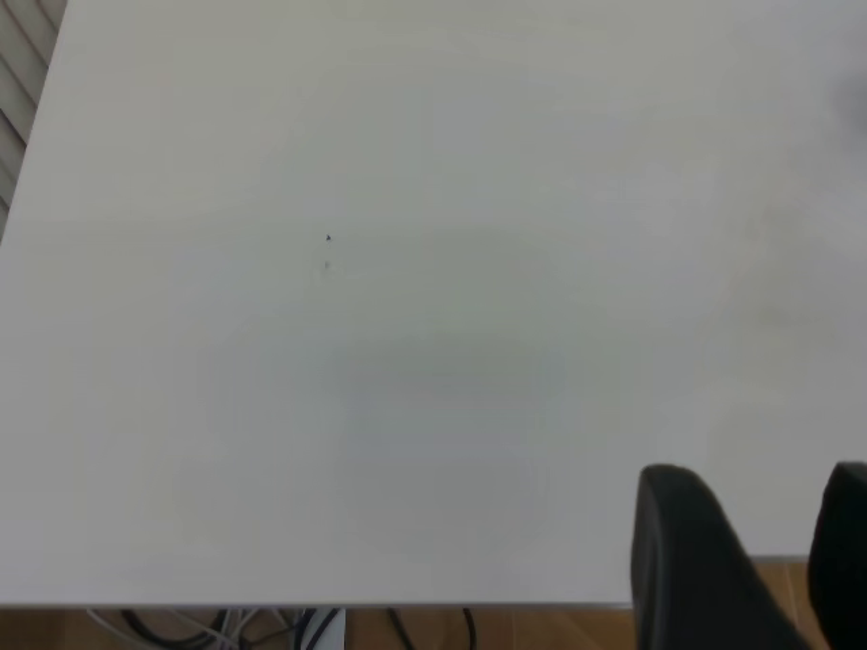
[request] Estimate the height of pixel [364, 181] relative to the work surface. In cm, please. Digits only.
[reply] 0
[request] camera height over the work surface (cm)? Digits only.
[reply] 47
